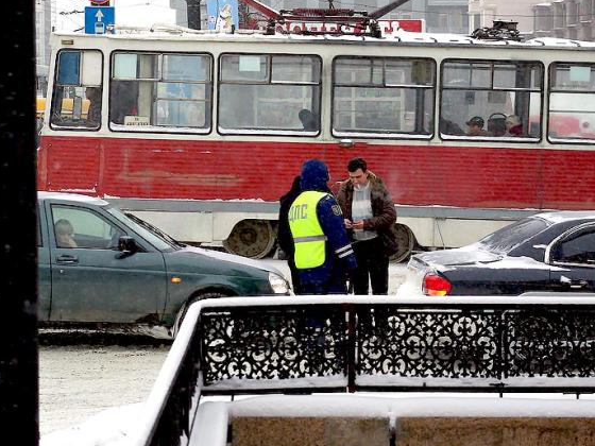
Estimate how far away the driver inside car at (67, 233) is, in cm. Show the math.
Edge pixels: (61, 218), (68, 248)
Real size ≈ 26.0 cm
Apparent size = √((68 − 61)² + (248 − 218)²) = 31 px
Focal length ≈ 1310 px
Depth = focal length × real size ÷ apparent size = 1310 × 26.0 ÷ 31 = 1098.7 cm
